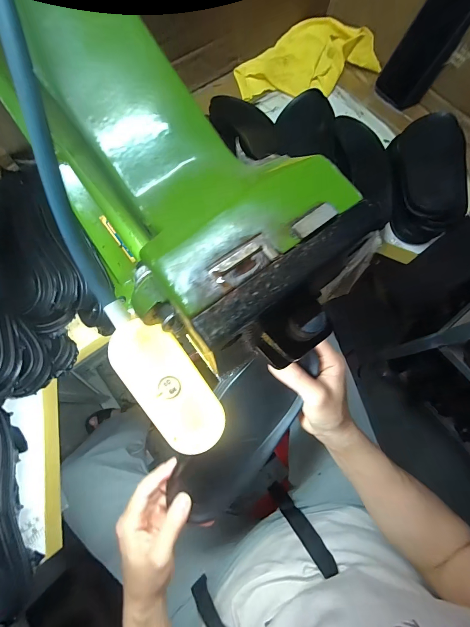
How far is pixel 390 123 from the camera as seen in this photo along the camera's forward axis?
23.70 inches

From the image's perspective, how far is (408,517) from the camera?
0.32m

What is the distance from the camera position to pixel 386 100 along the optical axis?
61.5cm

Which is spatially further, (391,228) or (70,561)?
(70,561)

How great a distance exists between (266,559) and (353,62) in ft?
3.07

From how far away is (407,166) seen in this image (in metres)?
0.48

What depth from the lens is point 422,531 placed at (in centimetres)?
32.1

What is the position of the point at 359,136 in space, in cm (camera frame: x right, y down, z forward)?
(22.4, -31.9, 52.0)

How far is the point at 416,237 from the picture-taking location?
48.9 centimetres

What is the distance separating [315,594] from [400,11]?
0.96 meters

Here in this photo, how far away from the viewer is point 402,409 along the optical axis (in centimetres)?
111.7

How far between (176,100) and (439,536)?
1.517ft

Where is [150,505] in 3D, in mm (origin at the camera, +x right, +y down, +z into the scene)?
(-95, 217, 327)

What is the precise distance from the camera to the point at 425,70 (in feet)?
1.80

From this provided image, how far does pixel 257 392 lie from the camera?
29.0 centimetres

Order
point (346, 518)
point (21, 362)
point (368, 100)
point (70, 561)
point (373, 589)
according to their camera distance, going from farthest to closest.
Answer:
1. point (70, 561)
2. point (368, 100)
3. point (346, 518)
4. point (21, 362)
5. point (373, 589)

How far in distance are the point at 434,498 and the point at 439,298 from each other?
1.06 m

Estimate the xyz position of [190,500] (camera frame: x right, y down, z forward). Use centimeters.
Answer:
(-4.9, 20.3, 31.5)

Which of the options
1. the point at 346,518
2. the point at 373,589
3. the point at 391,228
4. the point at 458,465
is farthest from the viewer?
the point at 458,465

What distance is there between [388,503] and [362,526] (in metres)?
0.10

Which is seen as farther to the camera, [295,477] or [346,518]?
[295,477]

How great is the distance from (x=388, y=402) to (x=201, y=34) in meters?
1.30

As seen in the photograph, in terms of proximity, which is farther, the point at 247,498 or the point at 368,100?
the point at 247,498
